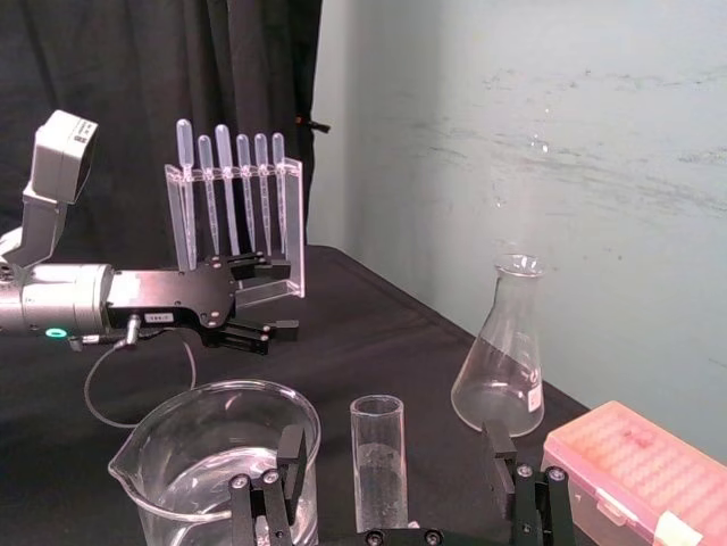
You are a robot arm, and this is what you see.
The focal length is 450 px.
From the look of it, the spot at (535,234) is 0.776m from the camera.
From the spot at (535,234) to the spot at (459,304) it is 0.273m.
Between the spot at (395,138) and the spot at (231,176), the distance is 0.634m.
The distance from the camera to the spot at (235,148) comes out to 0.973m.
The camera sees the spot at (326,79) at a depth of 1.345m.
